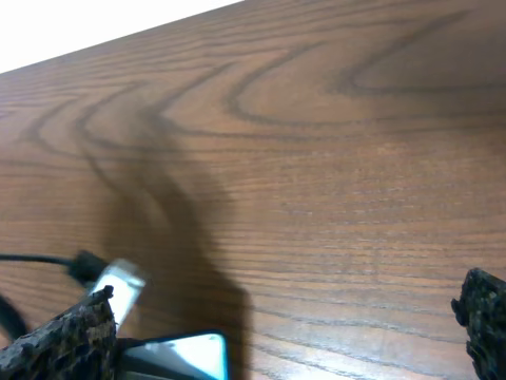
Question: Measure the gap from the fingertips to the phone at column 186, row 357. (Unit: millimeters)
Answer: 207

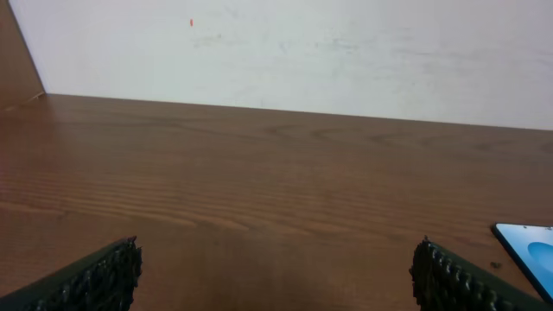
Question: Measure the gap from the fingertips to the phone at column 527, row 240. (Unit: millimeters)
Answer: 369

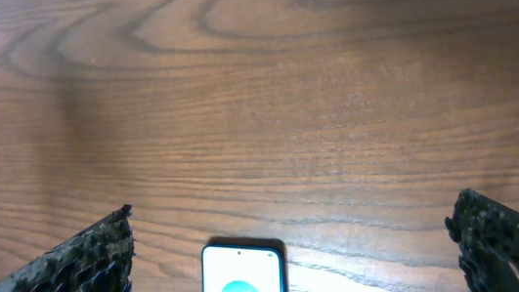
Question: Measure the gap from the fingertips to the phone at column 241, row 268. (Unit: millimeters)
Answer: 201

